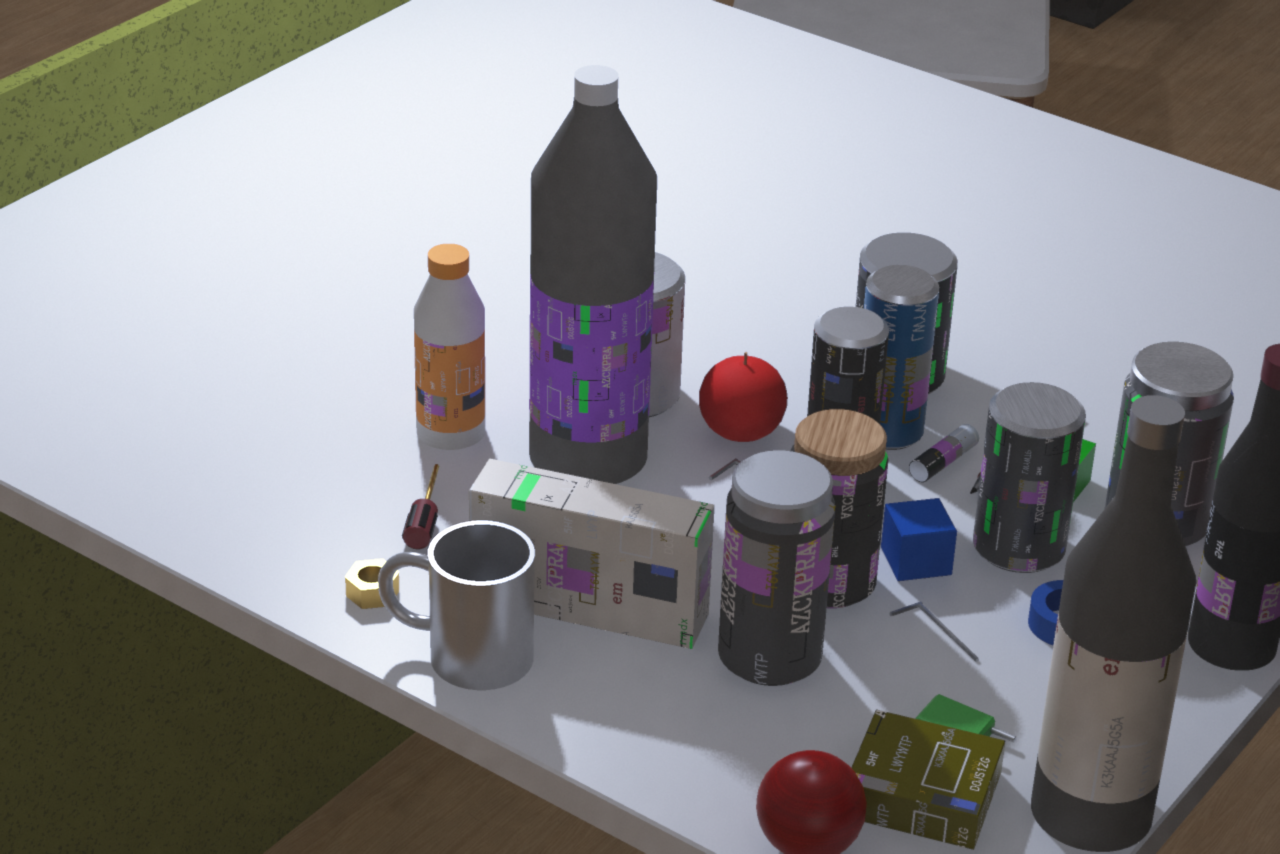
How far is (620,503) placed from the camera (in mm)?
1756

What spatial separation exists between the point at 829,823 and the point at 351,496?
502 millimetres

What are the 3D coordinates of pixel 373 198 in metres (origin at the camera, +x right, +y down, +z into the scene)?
(-0.228, -0.196, 2.275)

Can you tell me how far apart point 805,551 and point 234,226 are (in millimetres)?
745

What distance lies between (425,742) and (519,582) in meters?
1.428

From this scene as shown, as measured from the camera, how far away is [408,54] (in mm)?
2505

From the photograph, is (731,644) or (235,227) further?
(235,227)

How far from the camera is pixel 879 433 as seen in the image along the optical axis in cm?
177.3

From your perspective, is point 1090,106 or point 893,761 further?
point 1090,106

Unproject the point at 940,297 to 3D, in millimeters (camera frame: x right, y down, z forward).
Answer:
(225, -97, 1992)

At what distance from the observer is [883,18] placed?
3681 millimetres

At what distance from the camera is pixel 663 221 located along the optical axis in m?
2.257

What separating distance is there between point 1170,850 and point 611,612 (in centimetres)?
138.9

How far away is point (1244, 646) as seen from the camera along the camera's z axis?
1.766 metres

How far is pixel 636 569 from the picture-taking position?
175.7cm

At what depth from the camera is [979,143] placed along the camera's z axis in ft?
7.840

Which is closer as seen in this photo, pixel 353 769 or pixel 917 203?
pixel 917 203
